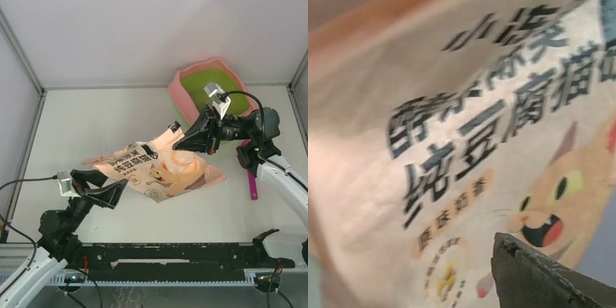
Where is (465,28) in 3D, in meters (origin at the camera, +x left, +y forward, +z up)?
(0.000, 0.147, 0.040)

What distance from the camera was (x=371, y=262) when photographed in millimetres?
150

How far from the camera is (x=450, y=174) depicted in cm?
16.8

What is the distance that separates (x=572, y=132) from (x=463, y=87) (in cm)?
7.6

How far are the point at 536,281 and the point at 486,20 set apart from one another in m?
0.09

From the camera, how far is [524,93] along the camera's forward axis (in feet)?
0.61

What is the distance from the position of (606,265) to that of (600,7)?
70.9cm

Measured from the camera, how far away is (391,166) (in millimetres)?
149

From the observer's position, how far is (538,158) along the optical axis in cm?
20.8

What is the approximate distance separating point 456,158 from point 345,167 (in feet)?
0.15

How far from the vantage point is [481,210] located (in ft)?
0.63

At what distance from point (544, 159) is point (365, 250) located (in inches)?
3.91

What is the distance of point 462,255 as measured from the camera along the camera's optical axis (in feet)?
0.62

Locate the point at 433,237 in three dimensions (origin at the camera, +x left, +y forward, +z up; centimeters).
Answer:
(1.1, 17.2, -3.2)

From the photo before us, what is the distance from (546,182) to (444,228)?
66 millimetres

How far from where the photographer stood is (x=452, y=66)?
0.15 meters

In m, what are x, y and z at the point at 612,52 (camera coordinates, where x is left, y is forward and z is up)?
(-0.065, 0.220, 0.045)

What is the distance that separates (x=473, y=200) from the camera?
184 mm
